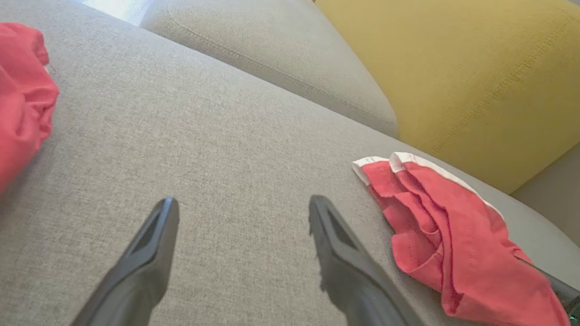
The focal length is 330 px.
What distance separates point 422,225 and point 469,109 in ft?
1.773

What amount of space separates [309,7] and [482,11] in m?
0.517

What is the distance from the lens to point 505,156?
76.3cm

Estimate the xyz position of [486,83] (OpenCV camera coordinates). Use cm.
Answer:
(36.9, -15.1, 68.3)

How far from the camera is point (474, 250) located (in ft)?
0.787

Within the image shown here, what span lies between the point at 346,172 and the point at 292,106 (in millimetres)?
113

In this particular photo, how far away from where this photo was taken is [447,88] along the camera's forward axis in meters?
0.744

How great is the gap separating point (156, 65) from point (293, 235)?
20.3 centimetres

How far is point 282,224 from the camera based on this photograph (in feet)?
0.723

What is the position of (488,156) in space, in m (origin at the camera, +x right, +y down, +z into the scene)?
(0.416, -0.012, 0.756)

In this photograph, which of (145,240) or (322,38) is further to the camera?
(322,38)

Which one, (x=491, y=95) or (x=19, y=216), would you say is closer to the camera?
(x=19, y=216)

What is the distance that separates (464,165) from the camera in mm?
762

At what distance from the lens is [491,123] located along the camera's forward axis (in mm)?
704

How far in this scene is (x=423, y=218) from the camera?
0.841 feet

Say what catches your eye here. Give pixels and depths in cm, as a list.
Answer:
- yellow backrest (457, 42): 76.4 cm
- grey seat (247, 22): 62.6 cm

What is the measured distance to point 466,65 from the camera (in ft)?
2.373

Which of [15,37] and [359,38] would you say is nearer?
[15,37]
